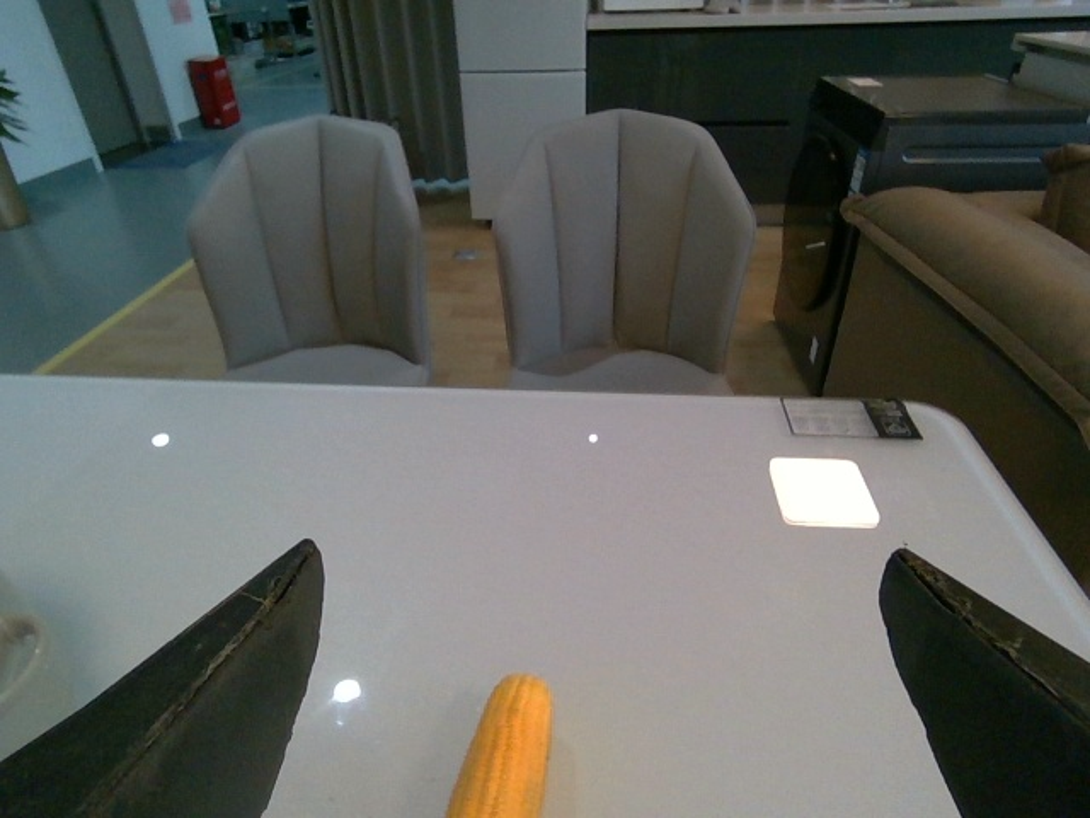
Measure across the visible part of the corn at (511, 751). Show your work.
Physical size ≈ 4.4 cm
Opposite edges: (473, 742), (549, 760)
Apparent size = √((549 − 473)² + (760 − 742)²) = 78 px
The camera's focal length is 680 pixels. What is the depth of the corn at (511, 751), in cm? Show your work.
Depth = focal length × physical size / apparent size = 680 × 4.4 / 78 = 38.4 cm
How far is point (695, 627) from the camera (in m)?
0.517
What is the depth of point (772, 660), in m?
0.490
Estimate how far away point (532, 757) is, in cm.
37.4
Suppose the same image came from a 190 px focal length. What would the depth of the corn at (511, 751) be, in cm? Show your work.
Depth = focal length × physical size / apparent size = 190 × 4.4 / 78 = 10.7 cm
